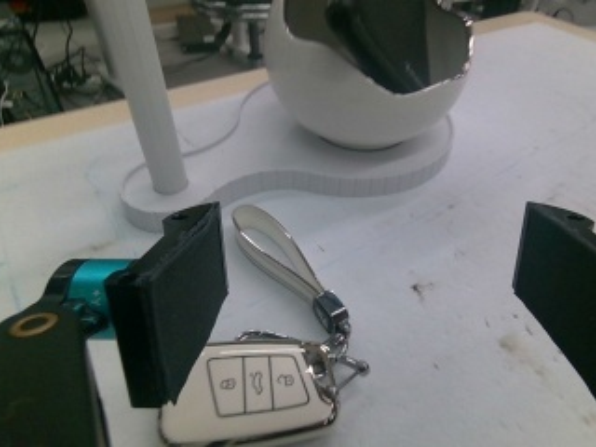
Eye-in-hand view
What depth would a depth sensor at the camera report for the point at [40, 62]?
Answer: Approximately 134.5 cm.
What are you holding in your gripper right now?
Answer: Nothing, the gripper is open.
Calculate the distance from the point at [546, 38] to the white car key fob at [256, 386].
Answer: Approximately 56.6 cm.
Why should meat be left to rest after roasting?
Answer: Resting lets the juices settle back through the meat, so less runs out when it is cut.
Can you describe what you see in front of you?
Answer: I see a white tabletop with a car key fob on a loop strap lying between my gripper fingers. Behind it is a white, jagged-rimmed bowl shaped like a cracked egg, with a dark object inside, standing on a wavy white base with a post. Cables and other clutter are visible in the background.
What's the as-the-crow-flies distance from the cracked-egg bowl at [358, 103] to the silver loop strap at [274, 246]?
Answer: Approximately 9.5 cm.
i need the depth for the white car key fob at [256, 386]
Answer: Approximately 15.6 cm.
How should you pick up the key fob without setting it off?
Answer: Grip it by its edges and avoid pressing the buttons on its face.
